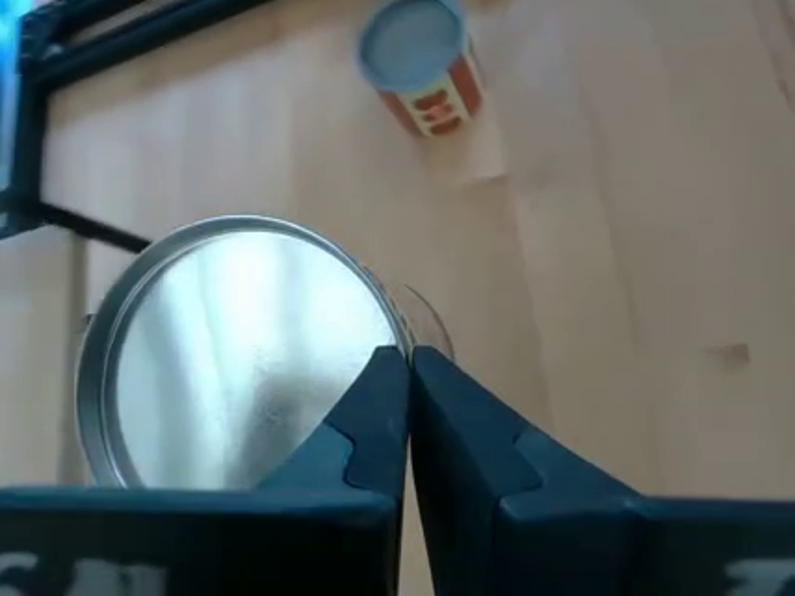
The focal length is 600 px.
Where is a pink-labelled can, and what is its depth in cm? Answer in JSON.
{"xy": [418, 65], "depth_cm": 33.5}
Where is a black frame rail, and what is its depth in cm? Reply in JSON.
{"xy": [58, 60], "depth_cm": 52.4}
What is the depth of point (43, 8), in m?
0.544
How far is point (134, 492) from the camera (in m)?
0.037
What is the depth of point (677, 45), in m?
0.330
